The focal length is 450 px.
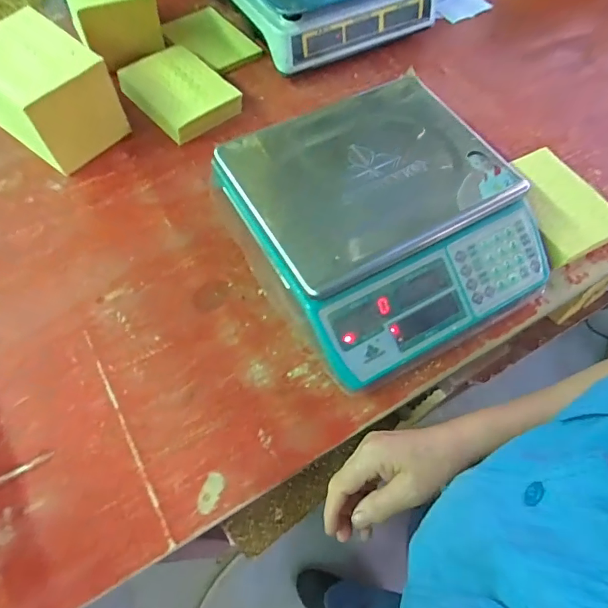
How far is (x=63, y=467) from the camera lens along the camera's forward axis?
1.459 ft

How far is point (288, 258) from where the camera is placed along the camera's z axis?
452mm

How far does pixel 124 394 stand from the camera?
1.583ft

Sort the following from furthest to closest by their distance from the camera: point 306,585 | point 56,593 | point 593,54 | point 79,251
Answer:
point 306,585, point 593,54, point 79,251, point 56,593

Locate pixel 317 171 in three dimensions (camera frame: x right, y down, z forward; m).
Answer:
(0.015, -0.151, 0.513)

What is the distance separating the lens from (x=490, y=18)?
2.917ft

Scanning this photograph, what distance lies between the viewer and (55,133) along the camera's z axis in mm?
562

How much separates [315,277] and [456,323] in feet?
0.57

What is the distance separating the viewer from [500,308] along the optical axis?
51.6cm

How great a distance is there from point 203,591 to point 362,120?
1121mm

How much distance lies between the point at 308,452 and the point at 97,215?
1.350 ft

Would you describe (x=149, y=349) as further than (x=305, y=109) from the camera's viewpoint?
No

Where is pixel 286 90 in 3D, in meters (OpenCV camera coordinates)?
(-0.029, -0.345, 0.727)

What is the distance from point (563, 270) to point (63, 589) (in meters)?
0.66

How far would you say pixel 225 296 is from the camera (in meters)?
0.54

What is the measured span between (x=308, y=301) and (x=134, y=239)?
0.27 m

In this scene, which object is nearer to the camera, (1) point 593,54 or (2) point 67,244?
(2) point 67,244

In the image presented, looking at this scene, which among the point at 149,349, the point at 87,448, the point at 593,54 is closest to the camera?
the point at 87,448

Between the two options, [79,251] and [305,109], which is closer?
[79,251]

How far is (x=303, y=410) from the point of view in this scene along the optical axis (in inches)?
19.13

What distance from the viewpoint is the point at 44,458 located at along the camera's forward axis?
0.45m

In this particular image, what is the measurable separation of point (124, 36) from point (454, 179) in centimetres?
53.6

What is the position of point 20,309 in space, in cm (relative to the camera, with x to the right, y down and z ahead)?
(-33.2, 0.6, 52.4)
